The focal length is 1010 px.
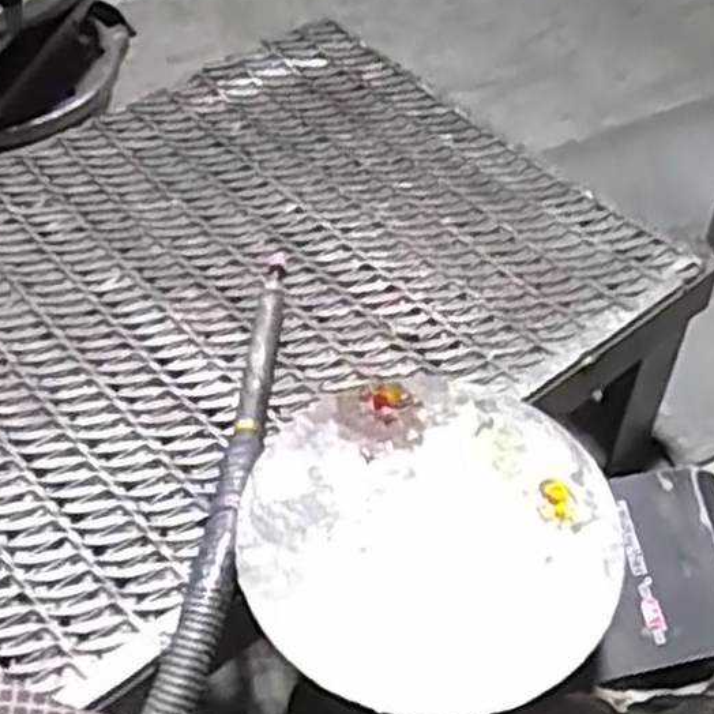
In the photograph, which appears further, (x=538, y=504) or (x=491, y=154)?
(x=491, y=154)

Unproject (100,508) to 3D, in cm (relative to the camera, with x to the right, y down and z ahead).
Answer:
(-12.9, 7.6, 51.3)

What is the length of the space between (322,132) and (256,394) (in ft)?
0.811

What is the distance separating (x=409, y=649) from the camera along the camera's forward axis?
41.4cm

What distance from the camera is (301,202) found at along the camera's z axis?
66.1cm

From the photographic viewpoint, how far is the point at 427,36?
1139 millimetres

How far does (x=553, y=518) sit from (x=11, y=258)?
1.247ft

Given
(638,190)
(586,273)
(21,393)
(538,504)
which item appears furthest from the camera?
(638,190)

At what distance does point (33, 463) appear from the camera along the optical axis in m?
0.531

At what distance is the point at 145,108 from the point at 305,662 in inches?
17.67

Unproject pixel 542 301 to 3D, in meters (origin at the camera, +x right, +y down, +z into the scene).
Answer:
(0.111, -0.033, 0.601)

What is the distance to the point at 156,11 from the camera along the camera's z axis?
1.114m

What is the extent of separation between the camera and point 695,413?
77.3 cm

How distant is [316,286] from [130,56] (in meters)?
0.653

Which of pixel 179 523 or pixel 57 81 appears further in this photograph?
pixel 57 81

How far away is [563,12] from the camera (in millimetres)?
1150

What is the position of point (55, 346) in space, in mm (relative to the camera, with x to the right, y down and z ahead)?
(-174, -6, 584)

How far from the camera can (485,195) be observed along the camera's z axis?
0.662 metres

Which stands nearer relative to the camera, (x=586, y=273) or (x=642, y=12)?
(x=586, y=273)

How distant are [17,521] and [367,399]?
18.5cm

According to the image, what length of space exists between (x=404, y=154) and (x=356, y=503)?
1.023 feet

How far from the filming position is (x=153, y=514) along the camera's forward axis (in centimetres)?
51.1

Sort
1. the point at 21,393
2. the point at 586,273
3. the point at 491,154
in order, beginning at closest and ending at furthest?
the point at 21,393
the point at 586,273
the point at 491,154
